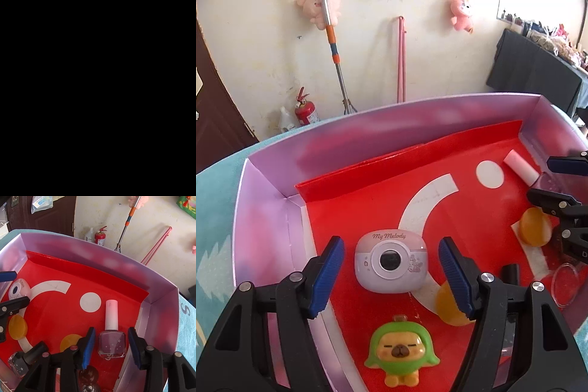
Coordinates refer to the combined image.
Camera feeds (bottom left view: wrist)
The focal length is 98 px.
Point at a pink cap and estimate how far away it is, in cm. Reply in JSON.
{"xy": [111, 315], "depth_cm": 12.6}
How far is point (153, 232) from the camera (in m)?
0.710
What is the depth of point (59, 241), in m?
0.107
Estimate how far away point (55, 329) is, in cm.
11.9
